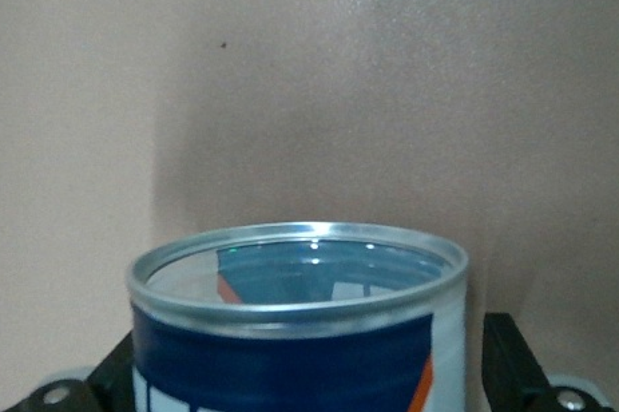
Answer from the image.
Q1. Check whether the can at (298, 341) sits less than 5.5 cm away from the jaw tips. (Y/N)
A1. N

